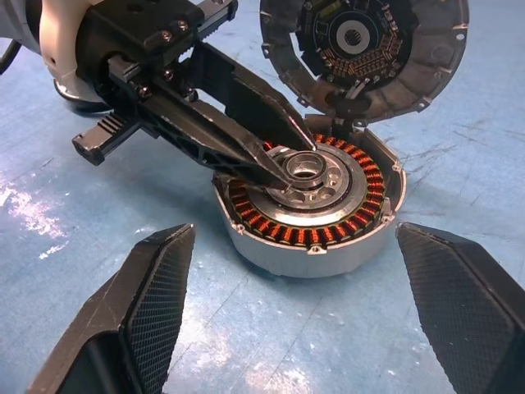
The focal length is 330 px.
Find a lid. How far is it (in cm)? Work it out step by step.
Pixel: (378, 57)
Endpoints: (271, 63), (459, 63)
Apparent span = 459 − 271 = 188 px
Actual span ≈ 9.0 cm
Depth = focal length × actual span ÷ apparent span = 330 × 9.0 ÷ 188 = 15.8 cm
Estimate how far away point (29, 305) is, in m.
0.16
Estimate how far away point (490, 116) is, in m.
0.22
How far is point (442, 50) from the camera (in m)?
0.13
